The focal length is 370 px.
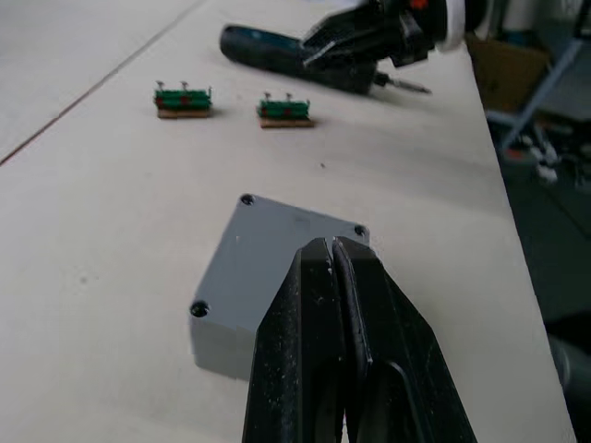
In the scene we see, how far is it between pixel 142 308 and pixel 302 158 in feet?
0.572

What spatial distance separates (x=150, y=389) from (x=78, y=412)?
3.1 cm

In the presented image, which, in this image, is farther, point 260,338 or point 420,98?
point 420,98

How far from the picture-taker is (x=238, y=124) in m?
0.325

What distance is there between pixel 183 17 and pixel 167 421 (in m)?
0.440

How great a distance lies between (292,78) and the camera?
1.288 ft

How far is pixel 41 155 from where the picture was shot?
262mm

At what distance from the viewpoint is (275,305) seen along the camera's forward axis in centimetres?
6.9

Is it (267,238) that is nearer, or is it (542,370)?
(267,238)

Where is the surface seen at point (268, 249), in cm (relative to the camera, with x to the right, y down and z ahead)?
(-1.3, 1.4, 17.4)

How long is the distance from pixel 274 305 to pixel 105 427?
0.470 ft

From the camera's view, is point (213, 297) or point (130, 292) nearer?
point (213, 297)

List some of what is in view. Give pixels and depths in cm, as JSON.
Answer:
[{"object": "lid", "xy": [277, 250], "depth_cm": 17.5}]

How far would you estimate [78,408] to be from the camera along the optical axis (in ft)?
0.535

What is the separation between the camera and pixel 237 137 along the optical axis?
0.314 metres

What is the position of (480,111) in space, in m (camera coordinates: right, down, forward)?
(0.214, -0.127, 0.419)

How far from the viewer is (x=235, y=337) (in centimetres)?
15.0

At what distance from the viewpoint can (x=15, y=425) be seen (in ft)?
0.506
